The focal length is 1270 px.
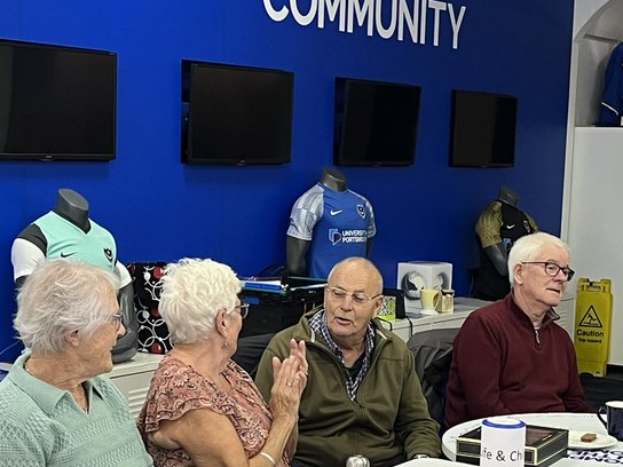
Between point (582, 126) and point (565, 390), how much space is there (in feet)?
16.2

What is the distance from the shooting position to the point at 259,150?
6.27 meters

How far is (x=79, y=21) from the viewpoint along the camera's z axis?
536 centimetres

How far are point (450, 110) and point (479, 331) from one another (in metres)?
3.67

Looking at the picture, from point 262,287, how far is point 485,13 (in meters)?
3.19

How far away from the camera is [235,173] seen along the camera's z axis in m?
6.24

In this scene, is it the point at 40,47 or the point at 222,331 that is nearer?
the point at 222,331

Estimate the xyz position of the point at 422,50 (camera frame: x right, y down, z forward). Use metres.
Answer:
(0.65, -1.08, 7.58)

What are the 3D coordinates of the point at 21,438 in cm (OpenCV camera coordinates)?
(-60, 42, 261)

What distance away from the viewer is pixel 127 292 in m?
5.10

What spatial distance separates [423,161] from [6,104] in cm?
321

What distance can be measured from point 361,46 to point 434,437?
136 inches

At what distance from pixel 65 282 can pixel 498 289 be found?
5476mm

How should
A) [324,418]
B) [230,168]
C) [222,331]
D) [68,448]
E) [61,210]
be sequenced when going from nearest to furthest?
[68,448] < [222,331] < [324,418] < [61,210] < [230,168]

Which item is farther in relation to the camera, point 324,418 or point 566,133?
point 566,133

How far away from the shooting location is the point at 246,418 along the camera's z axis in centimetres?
330

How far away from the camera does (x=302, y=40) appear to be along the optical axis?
6.65m

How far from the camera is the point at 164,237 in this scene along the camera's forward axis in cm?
584

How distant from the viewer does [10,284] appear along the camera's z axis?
5.16 metres

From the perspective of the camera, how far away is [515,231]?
790 centimetres

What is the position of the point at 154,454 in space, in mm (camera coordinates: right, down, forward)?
(-400, 562, 3202)

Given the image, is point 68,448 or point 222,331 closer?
point 68,448

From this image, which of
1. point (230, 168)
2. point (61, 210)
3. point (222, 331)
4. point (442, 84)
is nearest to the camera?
point (222, 331)
